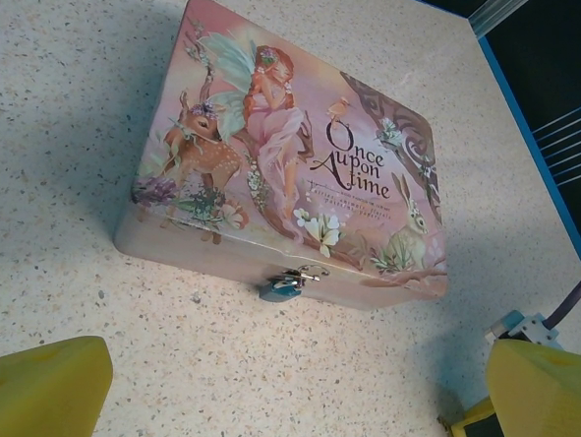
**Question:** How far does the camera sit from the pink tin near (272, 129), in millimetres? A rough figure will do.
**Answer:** 264 millimeters, roughly.

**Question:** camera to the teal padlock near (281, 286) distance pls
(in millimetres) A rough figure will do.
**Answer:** The teal padlock near (281, 286) sits about 276 millimeters away.

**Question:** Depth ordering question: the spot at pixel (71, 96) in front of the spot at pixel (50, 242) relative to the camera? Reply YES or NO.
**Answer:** NO

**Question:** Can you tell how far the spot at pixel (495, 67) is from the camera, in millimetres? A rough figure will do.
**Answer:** I'd estimate 747 millimeters.

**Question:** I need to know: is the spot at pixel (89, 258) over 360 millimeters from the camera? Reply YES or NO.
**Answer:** NO

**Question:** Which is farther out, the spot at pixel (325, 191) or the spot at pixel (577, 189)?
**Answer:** I think the spot at pixel (577, 189).

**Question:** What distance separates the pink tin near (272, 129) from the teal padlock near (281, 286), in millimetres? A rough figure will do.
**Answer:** About 111 millimeters, straight-line.

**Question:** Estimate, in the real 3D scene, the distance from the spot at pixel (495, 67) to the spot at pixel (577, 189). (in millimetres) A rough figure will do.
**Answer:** They're about 278 millimeters apart.

